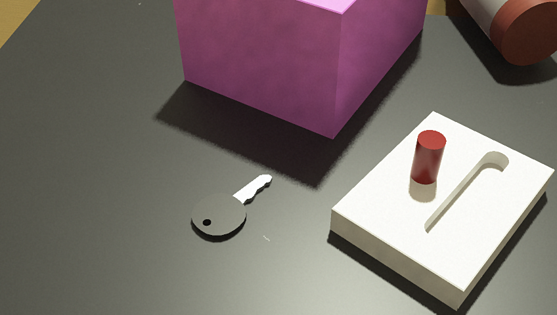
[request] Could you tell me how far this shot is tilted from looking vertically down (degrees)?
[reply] 45°
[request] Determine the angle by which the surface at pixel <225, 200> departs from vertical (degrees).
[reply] 90°
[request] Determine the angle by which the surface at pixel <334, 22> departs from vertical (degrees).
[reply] 0°
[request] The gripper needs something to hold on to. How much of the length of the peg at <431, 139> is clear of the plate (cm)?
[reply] 2 centimeters
